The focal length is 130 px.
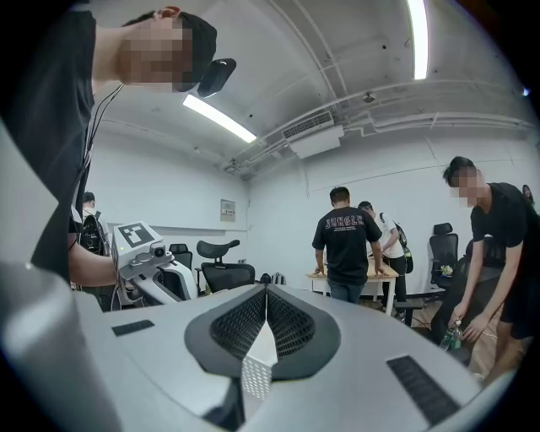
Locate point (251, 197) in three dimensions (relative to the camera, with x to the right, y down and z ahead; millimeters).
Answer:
(-501, -651, 3613)

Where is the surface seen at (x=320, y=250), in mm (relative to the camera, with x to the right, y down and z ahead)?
(484, 278, 1129)

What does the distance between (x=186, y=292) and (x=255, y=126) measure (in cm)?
284.4

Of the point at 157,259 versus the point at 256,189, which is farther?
the point at 256,189

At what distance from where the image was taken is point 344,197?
1.051m

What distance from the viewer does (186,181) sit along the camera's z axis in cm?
235.2

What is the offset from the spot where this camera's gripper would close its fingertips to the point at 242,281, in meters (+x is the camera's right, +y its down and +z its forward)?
(-0.206, 0.449, 0.877)

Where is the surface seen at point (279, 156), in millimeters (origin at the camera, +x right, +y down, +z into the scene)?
(266, -1510, 2814)

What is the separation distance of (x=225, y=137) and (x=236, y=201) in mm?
1615

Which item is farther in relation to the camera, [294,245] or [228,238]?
[228,238]

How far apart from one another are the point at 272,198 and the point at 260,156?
1.049 m

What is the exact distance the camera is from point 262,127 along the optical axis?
88.67 inches

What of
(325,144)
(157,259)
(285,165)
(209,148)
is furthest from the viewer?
(285,165)

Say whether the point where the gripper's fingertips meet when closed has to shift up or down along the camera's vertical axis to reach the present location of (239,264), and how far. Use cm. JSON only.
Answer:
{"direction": "down", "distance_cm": 30.6}

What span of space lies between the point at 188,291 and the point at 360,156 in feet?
9.474

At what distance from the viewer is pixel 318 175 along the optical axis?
2.465m

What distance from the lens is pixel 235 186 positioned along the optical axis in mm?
3417

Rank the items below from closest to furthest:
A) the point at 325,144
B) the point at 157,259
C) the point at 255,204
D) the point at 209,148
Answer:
the point at 157,259 → the point at 325,144 → the point at 209,148 → the point at 255,204

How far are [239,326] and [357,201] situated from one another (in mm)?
2522

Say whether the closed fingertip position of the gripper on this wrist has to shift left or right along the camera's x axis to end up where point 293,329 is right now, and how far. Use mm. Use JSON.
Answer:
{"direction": "right", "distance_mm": 25}

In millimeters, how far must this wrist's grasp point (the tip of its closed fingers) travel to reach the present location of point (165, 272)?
187

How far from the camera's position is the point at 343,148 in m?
2.142

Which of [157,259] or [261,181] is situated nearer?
[157,259]

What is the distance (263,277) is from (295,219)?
1.501m

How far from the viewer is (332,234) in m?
0.967

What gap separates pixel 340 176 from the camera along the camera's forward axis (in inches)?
86.19

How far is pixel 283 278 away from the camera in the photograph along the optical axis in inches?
105.88
